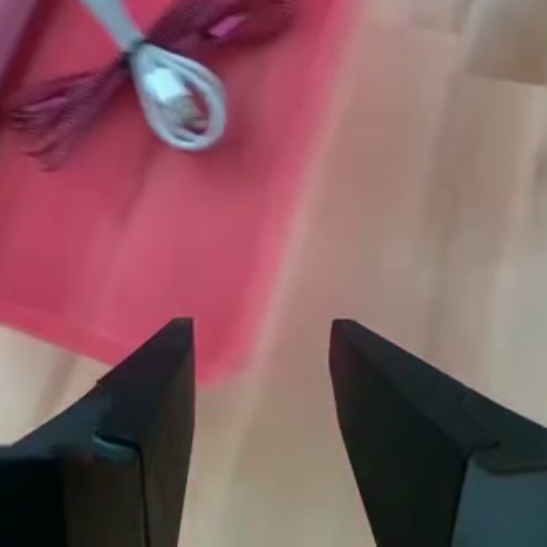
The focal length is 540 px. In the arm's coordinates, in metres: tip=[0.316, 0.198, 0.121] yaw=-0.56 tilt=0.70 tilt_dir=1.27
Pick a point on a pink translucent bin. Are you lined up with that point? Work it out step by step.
Pink translucent bin: at (130, 241)
Spot straight below the gripper: (317, 390)
Offset right in the image ≈ -0.085 m
Offset up in the image ≈ 0.071 m
Image right, in the arm's axes = (cos(yaw), sin(yaw)) = (cos(-0.56), sin(-0.56)) = (0.847, -0.531)
Image up, in the arm's axes = (-sin(yaw), cos(yaw)) = (0.531, 0.847)
Move = offset right × image right + offset up × image up = -0.085 × (0.847, -0.531) + 0.071 × (0.531, 0.847) = (-0.034, 0.105) m
Goal = tip + move = (0.316, 0.198) + (-0.034, 0.105) = (0.282, 0.303) m
Distance to move = √((-0.034)² + 0.105²) = 0.110 m
Lined up (within 0.02 m)? 0.110 ≥ 0.02, so no
